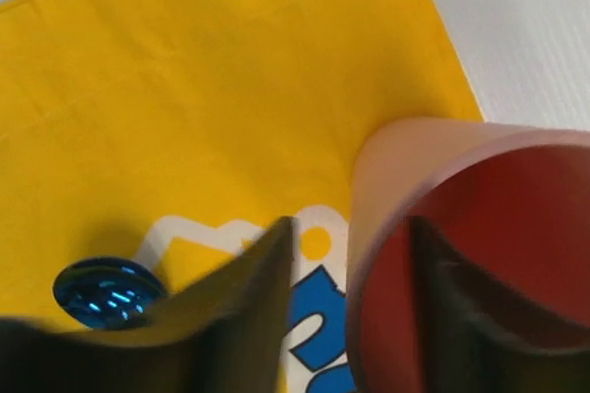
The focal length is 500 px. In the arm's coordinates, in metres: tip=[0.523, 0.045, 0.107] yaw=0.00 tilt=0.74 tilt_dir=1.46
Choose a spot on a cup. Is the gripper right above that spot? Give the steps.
Cup: at (575, 217)
Spot straight below the gripper: (351, 226)
Offset right in the image ≈ 0.070 m
Offset up in the image ≈ 0.002 m
Image right, in the arm's axes = (cos(yaw), sin(yaw)) = (cos(0.00), sin(0.00)) = (1.000, 0.000)
Image up, in the arm's axes = (-sin(yaw), cos(yaw)) = (0.000, 1.000)
Move = offset right · image right + offset up · image up = 0.070 · (1.000, 0.000) + 0.002 · (0.000, 1.000) = (0.070, 0.002) m
Target = tip + move = (0.523, 0.045) + (0.070, 0.002) = (0.593, 0.047) m
Length of the move = √(0.070² + 0.002²) = 0.070 m
Lined up (within 0.02 m)? 0.070 ≥ 0.02, so no
